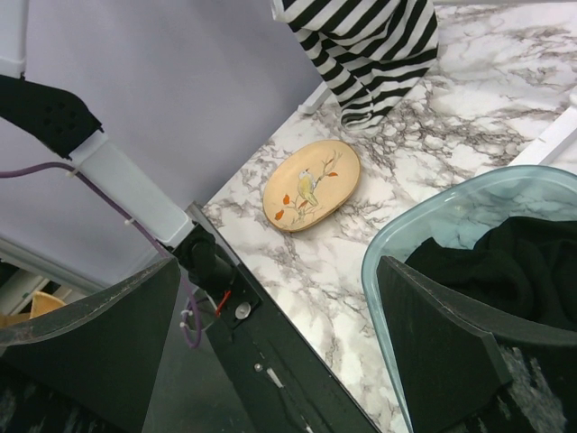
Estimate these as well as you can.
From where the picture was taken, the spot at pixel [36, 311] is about 80.1 cm away.
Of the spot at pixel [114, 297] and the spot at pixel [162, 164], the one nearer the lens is the spot at pixel [114, 297].
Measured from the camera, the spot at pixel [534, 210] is 37.5 cm away.
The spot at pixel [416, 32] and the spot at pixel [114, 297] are 74.1 cm apart.
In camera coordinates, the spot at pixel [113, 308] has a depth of 9.4 cm.
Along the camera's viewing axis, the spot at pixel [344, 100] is 73.1 cm out.
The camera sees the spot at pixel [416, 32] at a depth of 66.8 cm.
